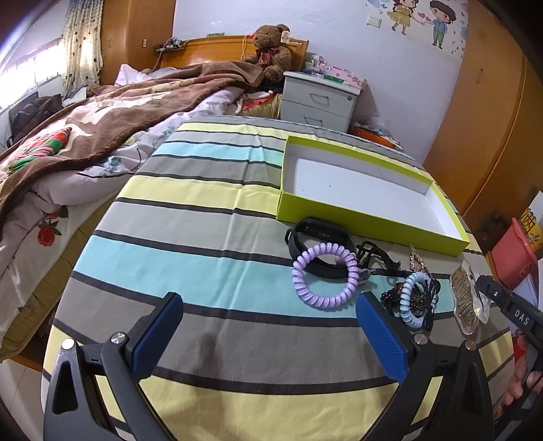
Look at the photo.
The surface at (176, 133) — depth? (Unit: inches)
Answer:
12.8 inches
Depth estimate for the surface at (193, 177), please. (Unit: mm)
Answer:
237 millimeters
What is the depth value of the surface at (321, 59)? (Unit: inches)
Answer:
40.1 inches
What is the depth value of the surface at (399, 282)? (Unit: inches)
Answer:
6.6 inches
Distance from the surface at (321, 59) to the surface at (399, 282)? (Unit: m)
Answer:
1.521 meters
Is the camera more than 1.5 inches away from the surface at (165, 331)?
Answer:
Yes
